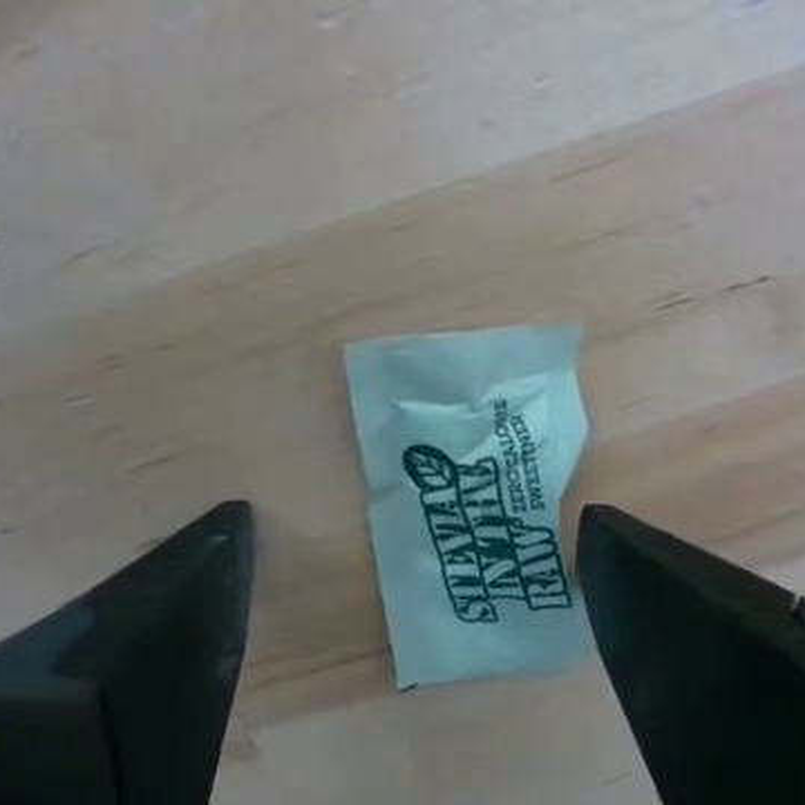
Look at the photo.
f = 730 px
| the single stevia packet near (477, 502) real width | 2.9 centimeters |
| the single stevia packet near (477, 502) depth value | 10.8 centimeters |
